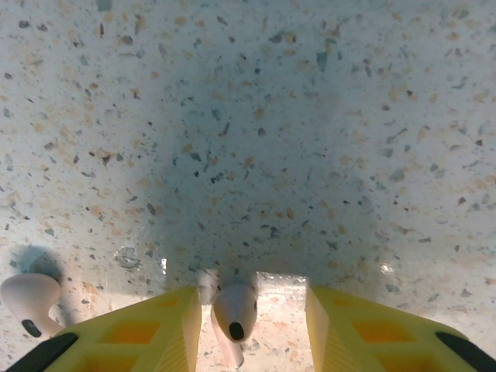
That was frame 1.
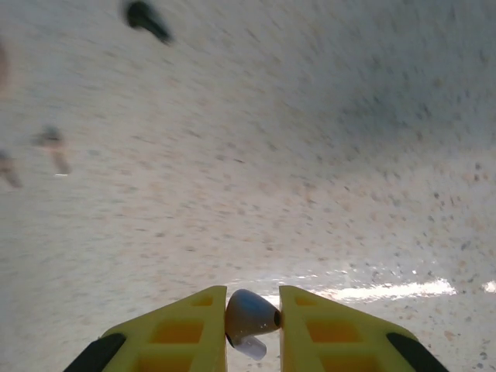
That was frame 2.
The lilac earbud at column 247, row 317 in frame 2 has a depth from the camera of 9 cm.
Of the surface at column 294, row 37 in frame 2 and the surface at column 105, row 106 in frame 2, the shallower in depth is the surface at column 294, row 37 in frame 2.
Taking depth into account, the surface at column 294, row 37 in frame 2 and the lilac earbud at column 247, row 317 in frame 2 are 13 cm apart.
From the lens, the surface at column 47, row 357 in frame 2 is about 28 cm away.
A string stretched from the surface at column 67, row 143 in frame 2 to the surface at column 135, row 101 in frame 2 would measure 7 cm.
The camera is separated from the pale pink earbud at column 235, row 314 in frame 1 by 8 cm.
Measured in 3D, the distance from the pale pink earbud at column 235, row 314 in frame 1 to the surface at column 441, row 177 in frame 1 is 7 cm.
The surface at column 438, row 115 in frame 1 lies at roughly 7 cm from the camera.
